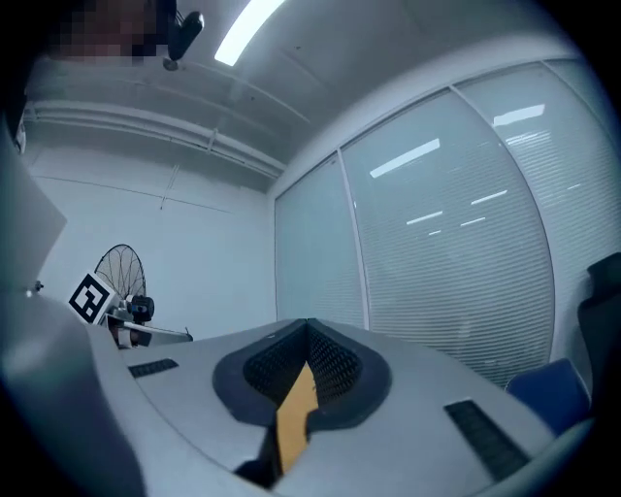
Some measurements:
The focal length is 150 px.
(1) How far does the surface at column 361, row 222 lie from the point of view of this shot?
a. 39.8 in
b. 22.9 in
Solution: a. 39.8 in
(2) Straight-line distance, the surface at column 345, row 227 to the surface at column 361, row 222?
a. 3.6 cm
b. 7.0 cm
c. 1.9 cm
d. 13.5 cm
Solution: d. 13.5 cm
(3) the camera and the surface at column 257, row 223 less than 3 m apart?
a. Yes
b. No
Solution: a. Yes
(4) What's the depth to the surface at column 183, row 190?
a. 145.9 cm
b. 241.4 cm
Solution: a. 145.9 cm
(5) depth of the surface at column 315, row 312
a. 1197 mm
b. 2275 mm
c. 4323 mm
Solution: a. 1197 mm
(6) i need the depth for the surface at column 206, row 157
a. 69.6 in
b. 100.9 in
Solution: a. 69.6 in
